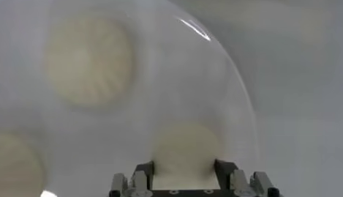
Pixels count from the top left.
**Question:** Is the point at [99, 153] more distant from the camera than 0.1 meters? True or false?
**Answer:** true

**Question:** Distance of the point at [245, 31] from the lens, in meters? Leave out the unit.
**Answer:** 0.282

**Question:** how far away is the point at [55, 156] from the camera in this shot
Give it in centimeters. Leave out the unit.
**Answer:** 22.2

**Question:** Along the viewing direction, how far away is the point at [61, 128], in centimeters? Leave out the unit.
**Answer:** 22.5

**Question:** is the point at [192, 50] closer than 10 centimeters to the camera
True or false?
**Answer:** false

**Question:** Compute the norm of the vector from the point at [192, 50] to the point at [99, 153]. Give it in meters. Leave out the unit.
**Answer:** 0.137

